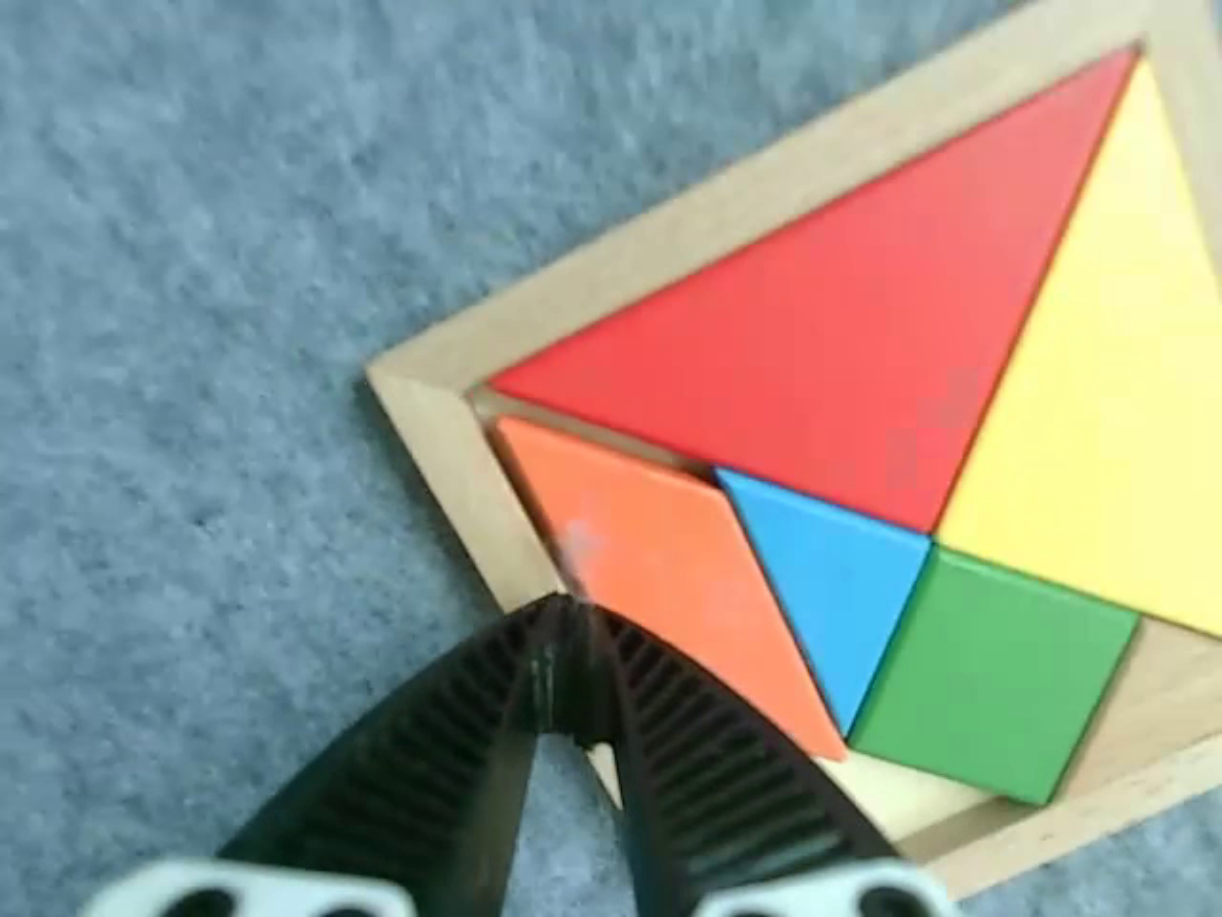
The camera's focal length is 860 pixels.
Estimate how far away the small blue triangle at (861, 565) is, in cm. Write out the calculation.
True size ≈ 2.3 cm
Edges: (782, 603), (925, 535)
Apparent size = √((925 − 782)² + (603 − 535)²) = 158 px
Distance = focal length × true size ÷ apparent size = 860 × 2.3 ÷ 158 = 12.5 cm
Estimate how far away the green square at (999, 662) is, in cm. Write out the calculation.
True size ≈ 3.4 cm
Edges: (950, 776), (1036, 579)
Apparent size = √((1036 − 950)² + (776 − 579)²) = 215 px
Distance = focal length × true size ÷ apparent size = 860 × 3.4 ÷ 215 = 13.6 cm
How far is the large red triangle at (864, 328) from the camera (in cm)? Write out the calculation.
True size ≈ 4.4 cm
Edges: (806, 216), (948, 491)
Apparent size = √((948 − 806)² + (491 − 216)²) = 309 px
Distance = focal length × true size ÷ apparent size = 860 × 4.4 ÷ 309 = 12.2 cm
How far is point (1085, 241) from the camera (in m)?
0.12
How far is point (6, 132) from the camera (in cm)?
11.8
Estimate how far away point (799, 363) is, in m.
0.12
